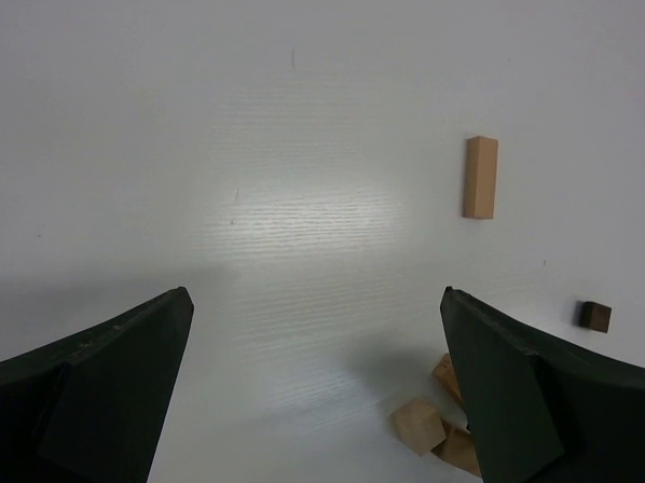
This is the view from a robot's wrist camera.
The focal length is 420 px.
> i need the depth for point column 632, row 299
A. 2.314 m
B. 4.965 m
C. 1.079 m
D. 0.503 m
D. 0.503 m
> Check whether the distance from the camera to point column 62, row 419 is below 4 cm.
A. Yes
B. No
B. No
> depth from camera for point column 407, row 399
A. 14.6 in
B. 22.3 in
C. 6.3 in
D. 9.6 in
A. 14.6 in
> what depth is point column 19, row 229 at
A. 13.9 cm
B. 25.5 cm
B. 25.5 cm
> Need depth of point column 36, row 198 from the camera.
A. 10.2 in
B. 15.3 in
A. 10.2 in
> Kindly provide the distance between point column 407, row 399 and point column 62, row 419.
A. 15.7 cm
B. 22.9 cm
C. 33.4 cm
C. 33.4 cm
